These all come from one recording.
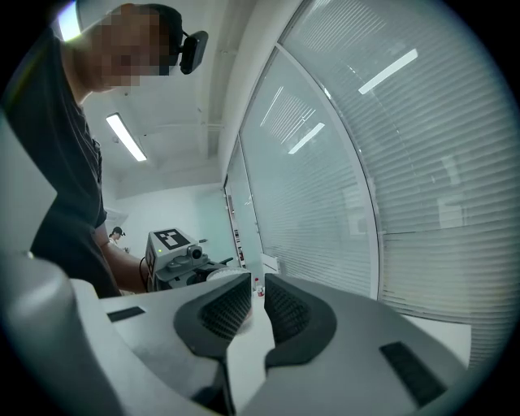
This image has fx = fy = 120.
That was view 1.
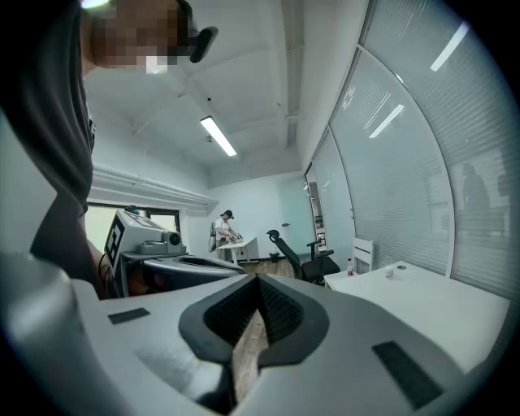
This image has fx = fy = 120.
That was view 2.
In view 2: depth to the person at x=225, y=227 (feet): 8.6
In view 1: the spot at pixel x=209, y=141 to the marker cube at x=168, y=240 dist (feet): 11.3
